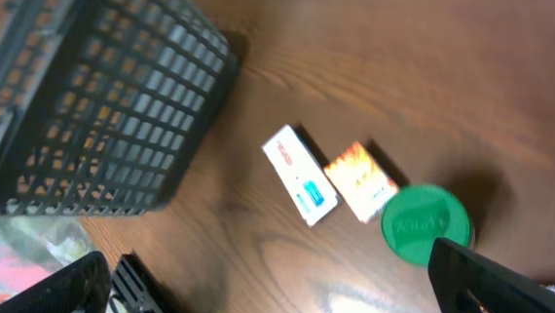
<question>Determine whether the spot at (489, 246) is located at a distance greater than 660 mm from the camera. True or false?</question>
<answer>false</answer>
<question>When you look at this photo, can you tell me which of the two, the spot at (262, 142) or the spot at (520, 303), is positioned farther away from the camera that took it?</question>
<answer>spot at (262, 142)</answer>
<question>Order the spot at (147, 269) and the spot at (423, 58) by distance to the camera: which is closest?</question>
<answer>spot at (423, 58)</answer>
